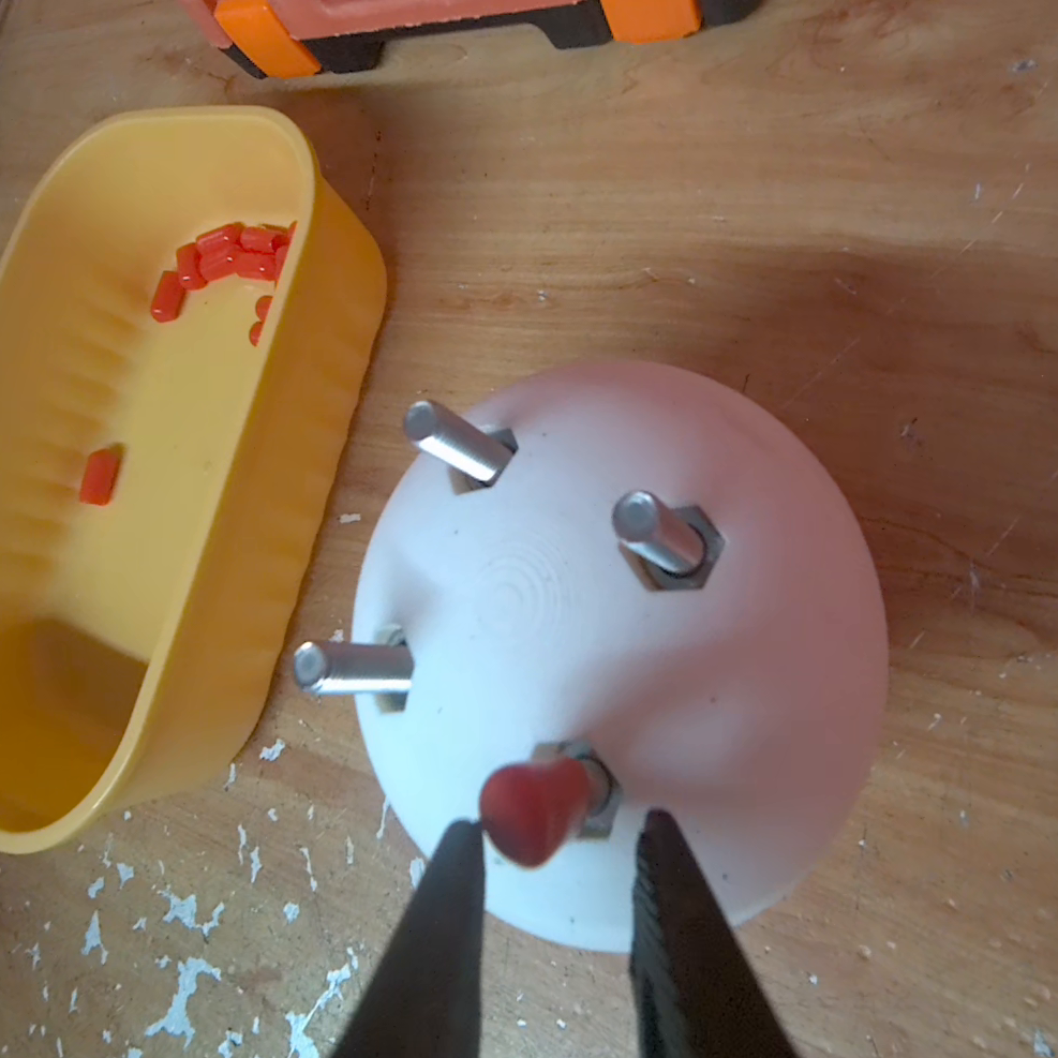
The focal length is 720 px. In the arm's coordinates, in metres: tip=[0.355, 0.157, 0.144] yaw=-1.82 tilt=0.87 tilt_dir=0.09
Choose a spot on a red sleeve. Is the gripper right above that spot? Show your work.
Red sleeve: pixel (533, 806)
Going straight down, the gripper lands at: (591, 845)
Gap right in the image ≈ 0.001 m
Gap up in the image ≈ 0.007 m
Image right, in the arm's axes = (cos(yaw), sin(yaw)) = (cos(-1.82), sin(-1.82)) = (-0.247, -0.969)
Image up, in the arm's axes = (-sin(yaw), cos(yaw)) = (0.969, -0.247)
Move = gap right × image right + gap up × image up = 0.001 × (-0.247, -0.969) + 0.007 × (0.969, -0.247) = (0.007, -0.003) m
Goal = tip + move = (0.355, 0.157) + (0.007, -0.003) = (0.362, 0.154) m
Length of the move = √(0.007² + (-0.003)²) = 0.008 m
Lined up (within 0.02 m)? 0.008 < 0.02, so yes
